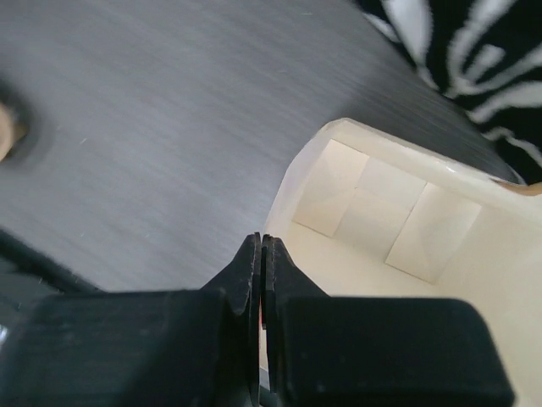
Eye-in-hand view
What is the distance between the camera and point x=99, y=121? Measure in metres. About 0.414 metres.
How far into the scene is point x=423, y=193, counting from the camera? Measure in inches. About 14.3 inches.
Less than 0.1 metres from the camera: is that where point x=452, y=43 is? No.
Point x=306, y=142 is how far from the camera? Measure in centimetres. About 39.1 centimetres.
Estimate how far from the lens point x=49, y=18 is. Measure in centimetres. About 39.4 centimetres.
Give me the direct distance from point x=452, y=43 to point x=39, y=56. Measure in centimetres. About 45.8 centimetres.
